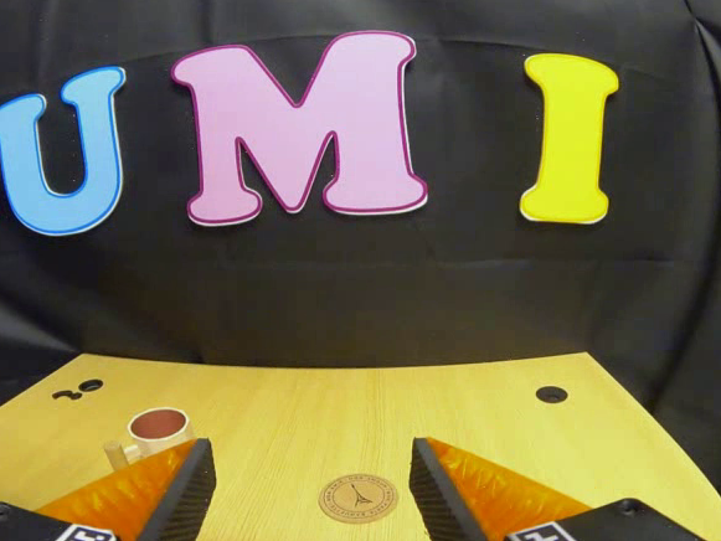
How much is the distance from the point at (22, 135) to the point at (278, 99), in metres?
0.482 metres

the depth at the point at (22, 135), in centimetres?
48.1 centimetres

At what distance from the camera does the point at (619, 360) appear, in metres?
0.660 metres

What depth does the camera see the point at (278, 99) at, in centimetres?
51.4 centimetres

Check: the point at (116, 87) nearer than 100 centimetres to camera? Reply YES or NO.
YES

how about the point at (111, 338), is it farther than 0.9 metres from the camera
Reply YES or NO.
NO

